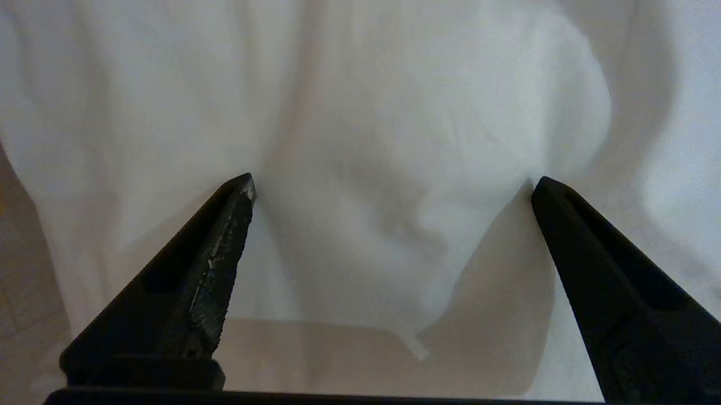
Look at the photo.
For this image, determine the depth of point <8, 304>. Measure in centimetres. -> That's 55.9 centimetres.
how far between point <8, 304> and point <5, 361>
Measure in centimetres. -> They're about 8.3 centimetres apart.
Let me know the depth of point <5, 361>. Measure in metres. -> Roughly 0.541 metres from the viewpoint.
